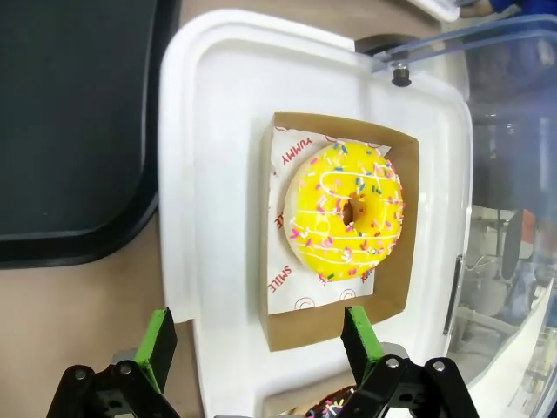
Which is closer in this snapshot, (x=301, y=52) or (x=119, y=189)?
(x=119, y=189)

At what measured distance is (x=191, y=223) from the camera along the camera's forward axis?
0.164 meters

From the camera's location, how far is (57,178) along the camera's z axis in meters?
0.146

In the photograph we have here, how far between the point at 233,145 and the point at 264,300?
99mm

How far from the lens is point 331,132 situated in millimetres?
207

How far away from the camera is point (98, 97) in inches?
5.96

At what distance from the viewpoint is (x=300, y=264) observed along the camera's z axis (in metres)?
0.221

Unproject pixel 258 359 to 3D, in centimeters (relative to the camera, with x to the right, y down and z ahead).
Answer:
(-1.5, 10.6, 21.6)

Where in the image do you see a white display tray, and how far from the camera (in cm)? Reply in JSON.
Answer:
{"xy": [218, 104], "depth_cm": 17.8}

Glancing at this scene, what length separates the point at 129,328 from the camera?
0.571 ft

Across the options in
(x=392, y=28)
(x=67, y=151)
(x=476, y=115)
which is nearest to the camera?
(x=67, y=151)

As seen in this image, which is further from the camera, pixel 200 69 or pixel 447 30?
pixel 447 30

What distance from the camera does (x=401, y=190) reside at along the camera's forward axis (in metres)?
0.213

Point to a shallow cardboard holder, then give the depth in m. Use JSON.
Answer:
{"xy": [395, 292], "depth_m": 0.244}

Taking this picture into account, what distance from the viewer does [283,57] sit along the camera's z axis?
0.188 m

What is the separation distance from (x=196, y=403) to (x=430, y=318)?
0.267 m

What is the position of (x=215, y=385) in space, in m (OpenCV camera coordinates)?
(-0.044, 0.119, 0.195)

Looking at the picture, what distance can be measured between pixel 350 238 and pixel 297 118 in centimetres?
8.1

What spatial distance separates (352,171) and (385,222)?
44 mm
